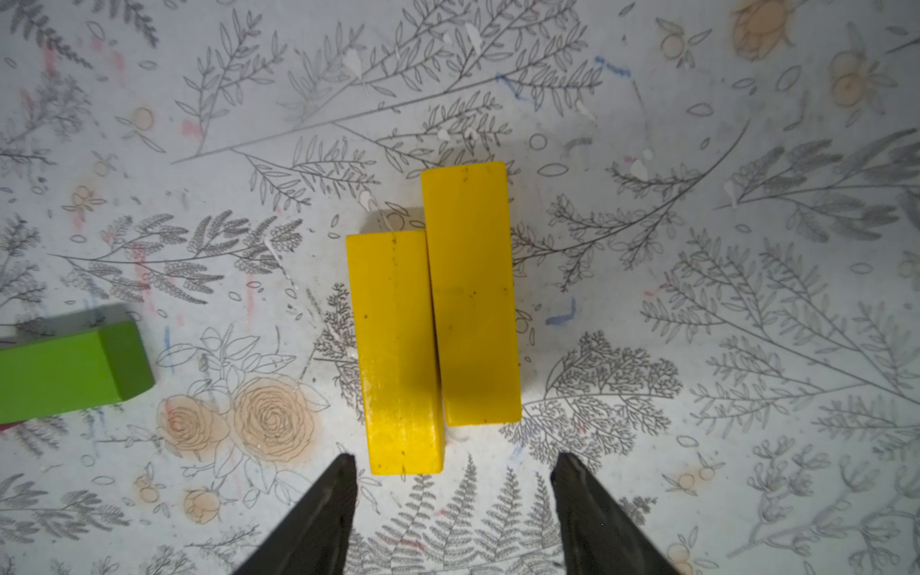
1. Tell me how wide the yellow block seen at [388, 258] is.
Roughly 0.030 m.
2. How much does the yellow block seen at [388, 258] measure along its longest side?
Roughly 0.090 m.
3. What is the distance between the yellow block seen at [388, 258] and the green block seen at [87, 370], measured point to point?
Roughly 0.132 m.
